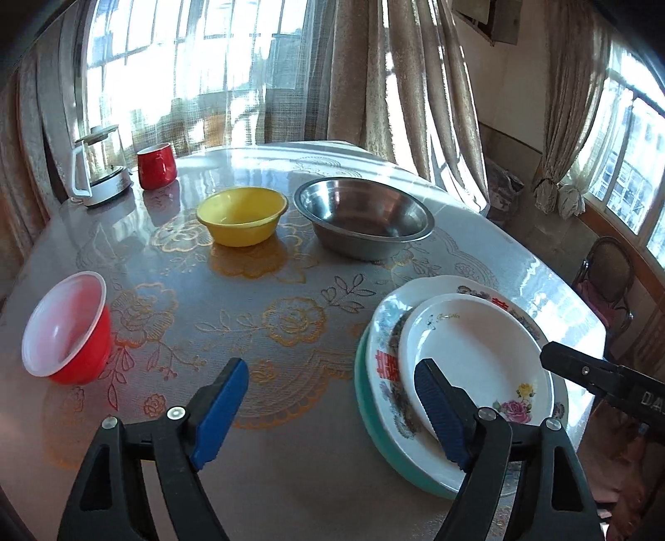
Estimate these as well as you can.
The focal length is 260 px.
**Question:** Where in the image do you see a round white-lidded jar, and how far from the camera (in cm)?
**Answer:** I don't see a round white-lidded jar.

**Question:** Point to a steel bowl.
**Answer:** (366,217)

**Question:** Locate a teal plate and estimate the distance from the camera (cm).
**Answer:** (361,395), 15.9 cm

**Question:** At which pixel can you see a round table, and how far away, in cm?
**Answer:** (290,457), 14.0 cm

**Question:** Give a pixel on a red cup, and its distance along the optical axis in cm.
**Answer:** (156,166), 37.2 cm

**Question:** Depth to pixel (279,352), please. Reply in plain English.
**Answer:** 19.9 cm.

